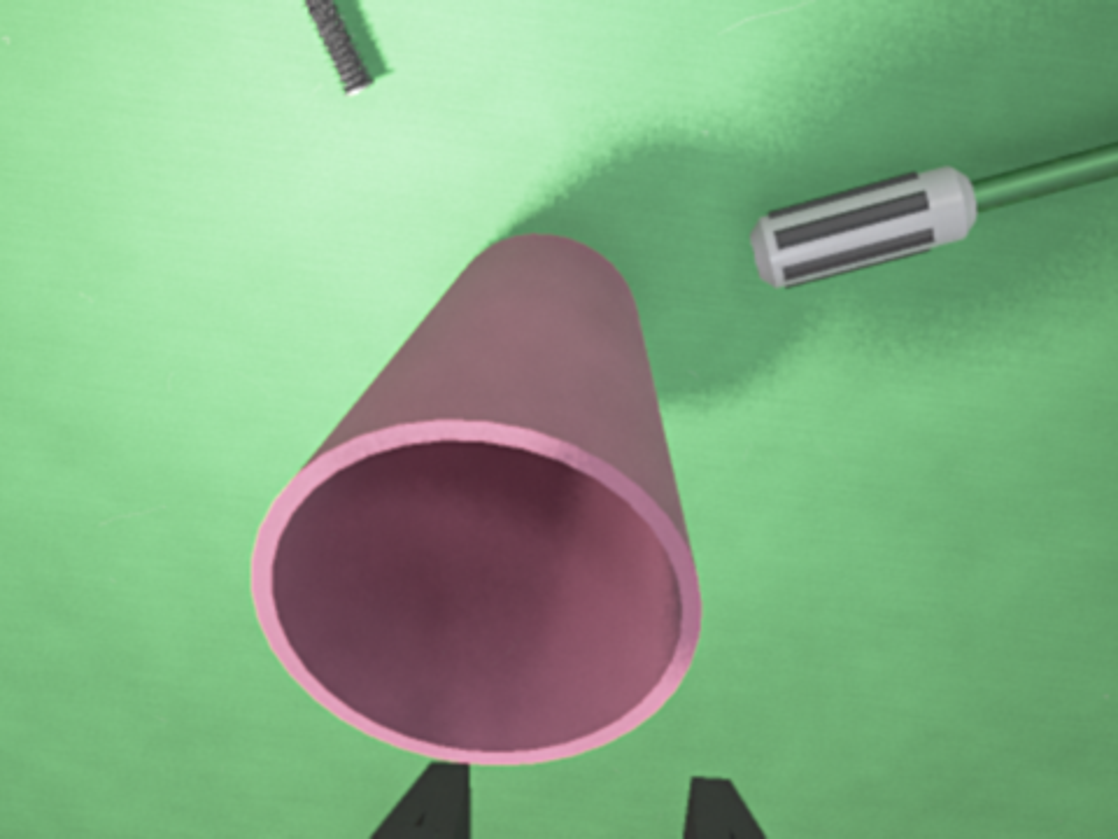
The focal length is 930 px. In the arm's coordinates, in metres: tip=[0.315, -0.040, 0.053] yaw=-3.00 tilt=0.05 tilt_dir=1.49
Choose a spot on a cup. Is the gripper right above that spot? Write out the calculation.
Cup: pixel (485, 539)
Spot straight below the gripper: (613, 323)
Offset right in the image ≈ -0.024 m
Offset up in the image ≈ -0.029 m
Image right, in the arm's axes = (cos(yaw), sin(yaw)) = (cos(-3.00), sin(-3.00)) = (-0.990, -0.141)
Image up, in the arm's axes = (-sin(yaw), cos(yaw)) = (0.141, -0.990)
Move = offset right × image right + offset up × image up = -0.024 × (-0.990, -0.141) + (-0.029) × (0.141, -0.990) = (0.020, 0.032) m
New position = tip + move = (0.315, -0.040) + (0.020, 0.032) = (0.335, -0.008) m
Length of the move = √(0.020² + 0.032²) = 0.038 m
Lined up (within 0.02 m)? 0.038 ≥ 0.02, so no
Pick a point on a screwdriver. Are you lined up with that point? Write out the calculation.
Screwdriver: pixel (942, 206)
Spot straight below the gripper: (613, 323)
Offset right in the image ≈ 0.067 m
Offset up in the image ≈ 0.038 m
Image right, in the arm's axes = (cos(yaw), sin(yaw)) = (cos(-3.00), sin(-3.00)) = (-0.990, -0.141)
Image up, in the arm's axes = (-sin(yaw), cos(yaw)) = (0.141, -0.990)
Move = offset right × image right + offset up × image up = 0.067 × (-0.990, -0.141) + 0.038 × (0.141, -0.990) = (-0.061, -0.047) m
New position = tip + move = (0.315, -0.040) + (-0.061, -0.047) = (0.254, -0.087) m
Length of the move = √((-0.061)² + (-0.047)²) = 0.077 m
Lined up (within 0.02 m)? 0.077 ≥ 0.02, so no
